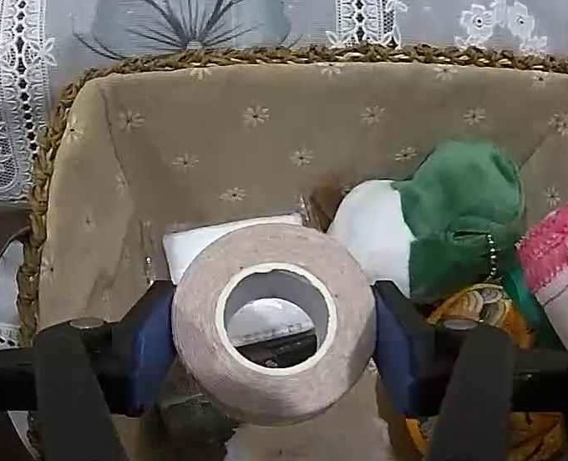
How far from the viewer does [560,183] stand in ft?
0.868

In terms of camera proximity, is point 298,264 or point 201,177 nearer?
point 298,264

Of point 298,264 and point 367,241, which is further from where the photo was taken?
point 367,241

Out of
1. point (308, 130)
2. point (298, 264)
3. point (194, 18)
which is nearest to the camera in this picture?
point (298, 264)

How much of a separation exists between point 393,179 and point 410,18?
0.070 m

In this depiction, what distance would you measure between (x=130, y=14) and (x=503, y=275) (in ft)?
0.570

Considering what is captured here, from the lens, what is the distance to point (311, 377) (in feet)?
0.424

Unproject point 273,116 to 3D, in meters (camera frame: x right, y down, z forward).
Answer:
(-0.004, -0.041, 0.225)

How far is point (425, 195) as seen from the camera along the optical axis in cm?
23.5

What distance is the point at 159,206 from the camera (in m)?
0.242

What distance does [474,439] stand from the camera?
69 mm

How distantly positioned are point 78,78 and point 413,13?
127 mm

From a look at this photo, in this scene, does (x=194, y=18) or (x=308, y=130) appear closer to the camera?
(x=194, y=18)

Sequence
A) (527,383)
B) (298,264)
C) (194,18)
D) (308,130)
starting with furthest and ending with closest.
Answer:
(308,130)
(194,18)
(298,264)
(527,383)

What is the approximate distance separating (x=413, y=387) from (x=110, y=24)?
159mm

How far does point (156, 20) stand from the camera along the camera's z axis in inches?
8.03

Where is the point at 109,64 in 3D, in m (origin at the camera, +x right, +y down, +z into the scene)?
(-0.059, -0.055, 0.201)

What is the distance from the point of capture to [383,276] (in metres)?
0.236

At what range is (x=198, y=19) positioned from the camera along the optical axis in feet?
0.682

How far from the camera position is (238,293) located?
0.138 m

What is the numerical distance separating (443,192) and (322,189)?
0.052m

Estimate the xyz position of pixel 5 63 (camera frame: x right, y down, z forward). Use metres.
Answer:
(-0.096, -0.055, 0.193)

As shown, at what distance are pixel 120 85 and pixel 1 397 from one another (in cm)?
13.1
